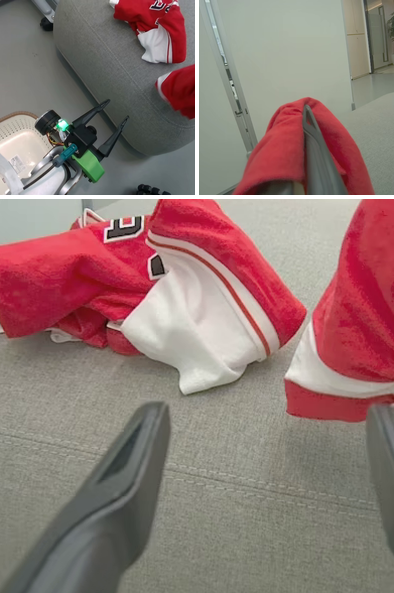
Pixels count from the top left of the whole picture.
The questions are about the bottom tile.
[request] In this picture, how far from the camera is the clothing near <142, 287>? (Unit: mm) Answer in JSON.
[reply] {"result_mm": 351}
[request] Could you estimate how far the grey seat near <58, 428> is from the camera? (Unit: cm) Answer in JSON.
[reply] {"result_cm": 33.3}
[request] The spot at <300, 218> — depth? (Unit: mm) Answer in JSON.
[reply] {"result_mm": 678}
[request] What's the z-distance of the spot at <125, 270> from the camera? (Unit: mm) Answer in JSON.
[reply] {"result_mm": 346}
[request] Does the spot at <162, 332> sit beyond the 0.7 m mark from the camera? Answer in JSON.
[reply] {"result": false}
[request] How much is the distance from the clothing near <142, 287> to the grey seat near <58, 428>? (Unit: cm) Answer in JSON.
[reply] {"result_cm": 11.1}
